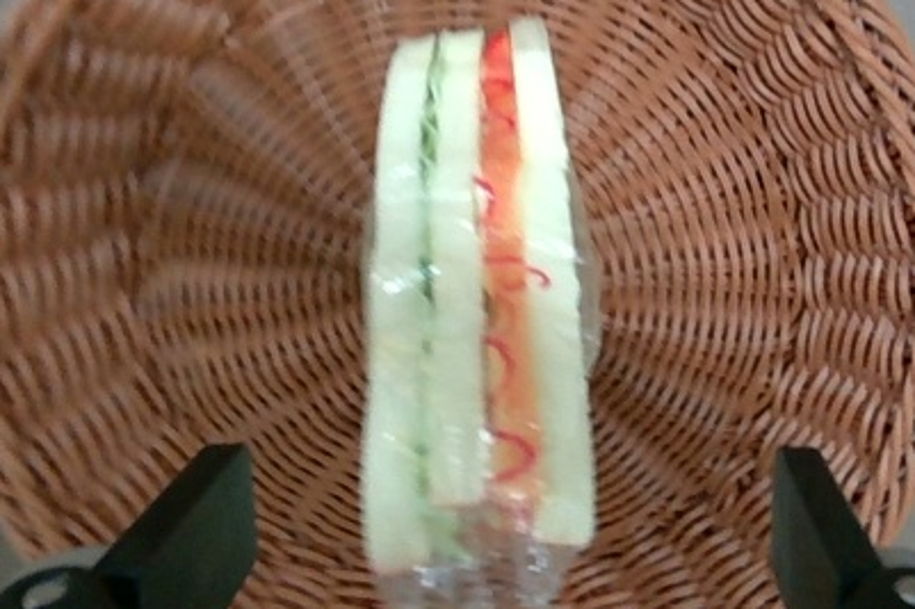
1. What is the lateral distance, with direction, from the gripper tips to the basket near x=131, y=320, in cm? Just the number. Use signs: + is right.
-13.5
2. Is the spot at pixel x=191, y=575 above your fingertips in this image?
no
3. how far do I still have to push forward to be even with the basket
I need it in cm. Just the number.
12.3
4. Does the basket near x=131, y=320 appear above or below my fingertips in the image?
above
